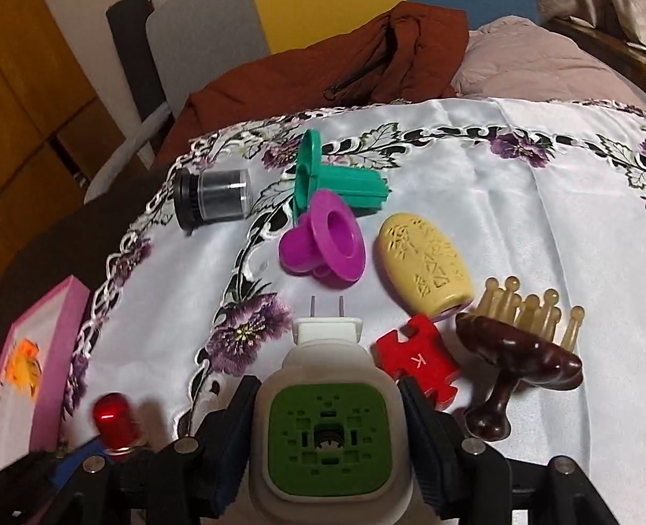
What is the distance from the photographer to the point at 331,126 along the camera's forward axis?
348mm

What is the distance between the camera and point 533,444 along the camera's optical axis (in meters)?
0.110

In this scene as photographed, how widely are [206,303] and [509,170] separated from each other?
269 mm

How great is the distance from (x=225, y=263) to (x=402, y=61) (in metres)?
0.476

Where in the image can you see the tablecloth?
(572, 223)

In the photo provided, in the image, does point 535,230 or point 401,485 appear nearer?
point 401,485

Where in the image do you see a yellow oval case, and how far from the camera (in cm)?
[422,265], 16.7 cm

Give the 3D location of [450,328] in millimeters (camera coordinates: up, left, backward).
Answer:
(-35, -69, -163)

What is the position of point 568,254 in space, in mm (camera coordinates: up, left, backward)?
(10, -164, -172)

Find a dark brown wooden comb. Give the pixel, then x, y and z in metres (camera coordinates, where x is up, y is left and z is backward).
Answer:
[520,350], at (-0.029, -0.070, -0.096)

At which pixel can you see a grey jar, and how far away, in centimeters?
(213, 197), 26.6 centimeters

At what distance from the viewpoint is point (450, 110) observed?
32.0 cm

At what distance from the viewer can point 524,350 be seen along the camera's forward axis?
9.5 centimetres

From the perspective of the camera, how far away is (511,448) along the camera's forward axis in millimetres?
113

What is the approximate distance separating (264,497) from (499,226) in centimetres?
21.2

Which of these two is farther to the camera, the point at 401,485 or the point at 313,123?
the point at 313,123

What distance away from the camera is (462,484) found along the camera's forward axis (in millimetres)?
60

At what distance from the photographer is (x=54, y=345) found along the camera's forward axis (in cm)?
22.2

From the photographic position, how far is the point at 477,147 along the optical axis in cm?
26.5

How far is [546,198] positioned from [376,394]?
0.218 meters
